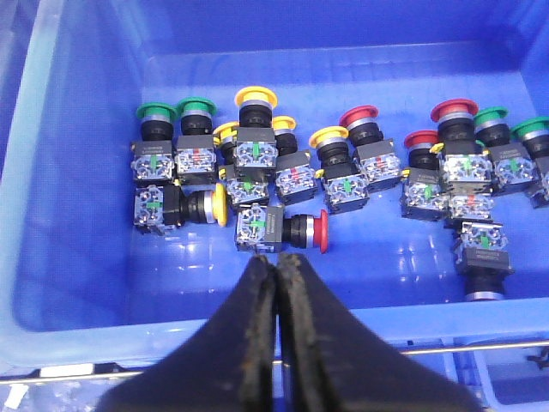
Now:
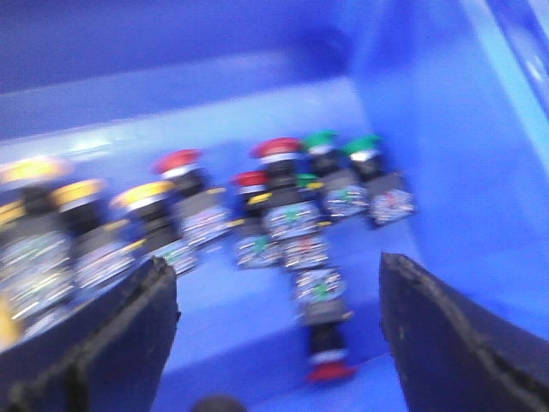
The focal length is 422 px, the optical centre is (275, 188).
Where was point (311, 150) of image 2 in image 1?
[483, 123]
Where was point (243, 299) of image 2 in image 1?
[402, 242]
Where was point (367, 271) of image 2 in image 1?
[528, 243]
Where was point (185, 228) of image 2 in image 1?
[362, 167]
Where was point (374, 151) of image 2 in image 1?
[544, 131]
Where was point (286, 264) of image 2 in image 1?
[455, 213]
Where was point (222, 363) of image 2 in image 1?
[379, 290]
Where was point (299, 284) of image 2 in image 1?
[465, 232]
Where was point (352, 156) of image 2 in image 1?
[524, 134]
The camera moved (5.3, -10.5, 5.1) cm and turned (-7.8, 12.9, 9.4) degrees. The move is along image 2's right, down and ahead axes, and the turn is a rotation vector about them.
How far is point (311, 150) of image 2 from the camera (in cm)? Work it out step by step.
Match in image 1: (483, 123)
Lens distortion: small
Corrected for the turn = (483, 123) rotated by (7.8, -12.9, -9.4) degrees = (363, 45)
Parallax in y = 45 - 150 = -105 px
Pixels from centre = 45 - 188 = -143 px
Depth = (focal length * move down - pixels from centre * move ahead) / parallax = (422 * (-10.5) - (-143) * 5.1) / (-105) = (-4431 - (-729.3)) / (-105) = -3701.7 / (-105) = 35.3 cm
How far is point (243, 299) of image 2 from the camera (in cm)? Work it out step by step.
Match in image 1: (402, 242)
Lens distortion: small
Corrected for the turn = (402, 242) rotated by (7.8, -12.9, -9.4) degrees = (305, 170)
Parallax in y = 170 - 299 = -129 px
Pixels from centre = 170 - 188 = -18 px
Depth = (focal length * move down - pixels from centre * move ahead) / parallax = (422 * (-10.5) - (-18) * 5.1) / (-129) = (-4431 - (-91.8)) / (-129) = -4339.2 / (-129) = 33.6 cm
